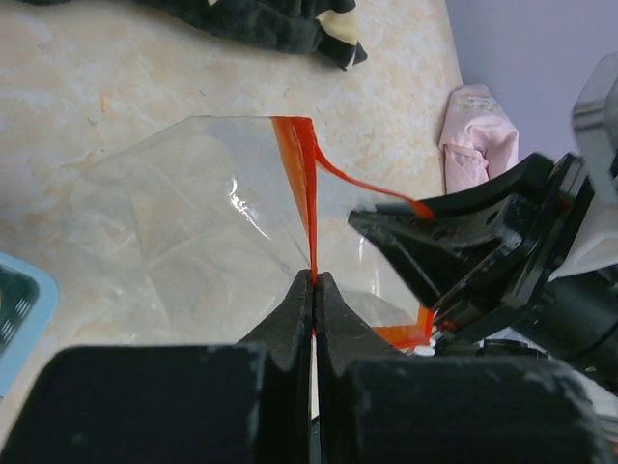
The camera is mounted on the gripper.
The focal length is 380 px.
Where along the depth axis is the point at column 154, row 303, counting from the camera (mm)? around 322 mm
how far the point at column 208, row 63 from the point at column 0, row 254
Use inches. around 10 in
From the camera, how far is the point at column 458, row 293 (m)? around 0.19 m
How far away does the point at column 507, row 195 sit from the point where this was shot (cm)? around 17 cm
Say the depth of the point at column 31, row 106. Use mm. around 279 mm
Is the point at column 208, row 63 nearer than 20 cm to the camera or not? no
